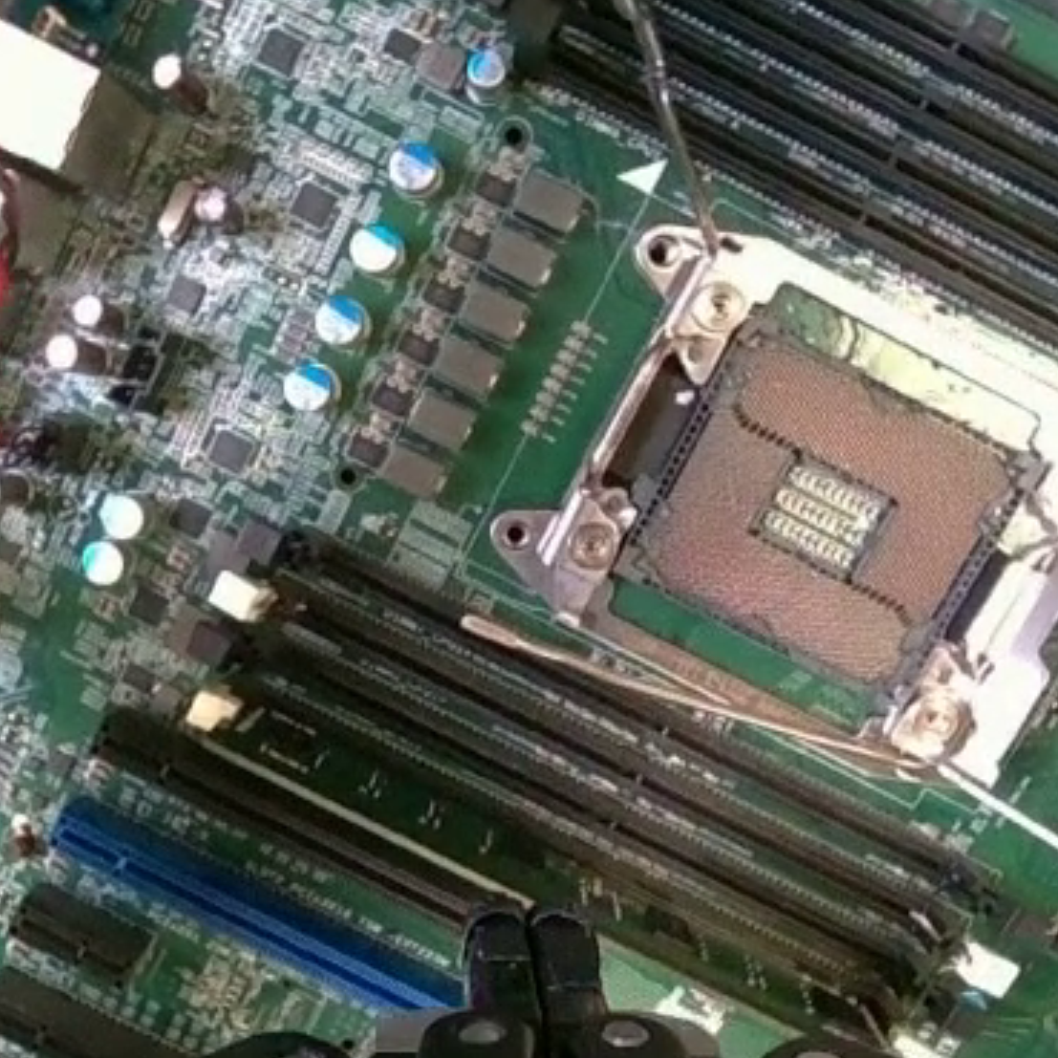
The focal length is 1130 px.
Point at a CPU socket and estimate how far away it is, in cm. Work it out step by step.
Location: (832, 508)
Edge pixels: (734, 701), (933, 303)
Apparent size = √((933 − 734)² + (701 − 303)²) = 445 px
True size ≈ 7.8 cm
Depth = focal length × true size / apparent size = 1130 × 7.8 / 445 = 19.8 cm
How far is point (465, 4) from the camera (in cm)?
19.3
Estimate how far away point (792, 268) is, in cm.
19.5
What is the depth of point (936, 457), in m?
0.199
